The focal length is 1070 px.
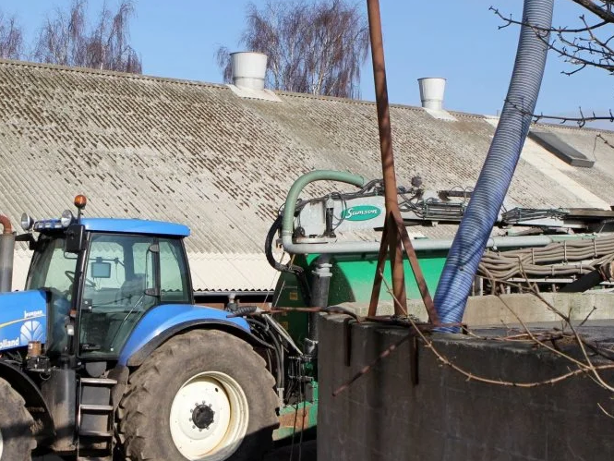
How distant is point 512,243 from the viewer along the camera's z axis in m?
12.7

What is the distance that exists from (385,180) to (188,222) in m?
13.8

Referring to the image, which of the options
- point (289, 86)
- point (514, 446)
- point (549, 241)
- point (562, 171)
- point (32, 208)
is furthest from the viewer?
point (289, 86)

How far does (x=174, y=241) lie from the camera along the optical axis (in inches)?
414

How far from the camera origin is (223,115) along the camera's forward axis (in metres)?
25.9

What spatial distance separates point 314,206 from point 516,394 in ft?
24.0

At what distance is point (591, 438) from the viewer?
14.4ft

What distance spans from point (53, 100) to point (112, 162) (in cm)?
350

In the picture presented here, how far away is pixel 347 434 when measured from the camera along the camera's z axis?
6.64 metres

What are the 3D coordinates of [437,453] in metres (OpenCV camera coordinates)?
(0.66, 1.13, 5.44)

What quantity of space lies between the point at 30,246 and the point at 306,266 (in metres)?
3.19

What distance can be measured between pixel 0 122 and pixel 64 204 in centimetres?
384

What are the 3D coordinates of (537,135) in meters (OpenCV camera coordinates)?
(6.76, -2.79, 31.51)

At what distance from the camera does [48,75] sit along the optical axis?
25.3m

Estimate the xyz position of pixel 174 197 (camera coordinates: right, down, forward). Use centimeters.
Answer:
(-254, -64, 2045)

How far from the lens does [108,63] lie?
52.8 meters

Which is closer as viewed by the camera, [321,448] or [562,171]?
[321,448]

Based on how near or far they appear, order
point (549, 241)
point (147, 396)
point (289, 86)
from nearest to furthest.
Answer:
point (147, 396) < point (549, 241) < point (289, 86)

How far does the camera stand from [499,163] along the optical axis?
621 cm

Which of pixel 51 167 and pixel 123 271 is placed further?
pixel 51 167

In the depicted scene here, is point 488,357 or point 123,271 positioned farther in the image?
point 123,271

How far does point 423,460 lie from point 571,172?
24238 mm

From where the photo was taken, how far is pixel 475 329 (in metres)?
7.70
